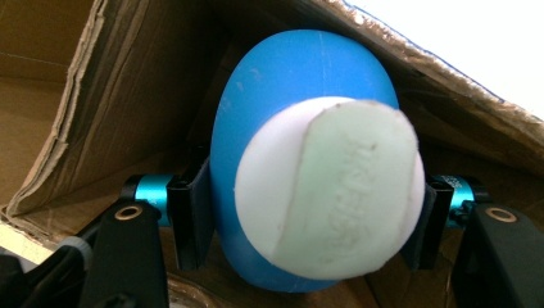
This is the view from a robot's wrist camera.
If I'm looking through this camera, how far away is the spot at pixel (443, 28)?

21.7 centimeters

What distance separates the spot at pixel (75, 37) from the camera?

18.0 centimeters

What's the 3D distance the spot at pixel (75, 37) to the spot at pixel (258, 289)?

19.2 centimeters

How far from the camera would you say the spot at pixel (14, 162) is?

9.8 centimeters

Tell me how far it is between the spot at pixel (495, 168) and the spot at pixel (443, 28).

14.7 centimeters

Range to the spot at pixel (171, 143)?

19.5 centimeters

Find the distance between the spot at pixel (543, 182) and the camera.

10.1 centimeters

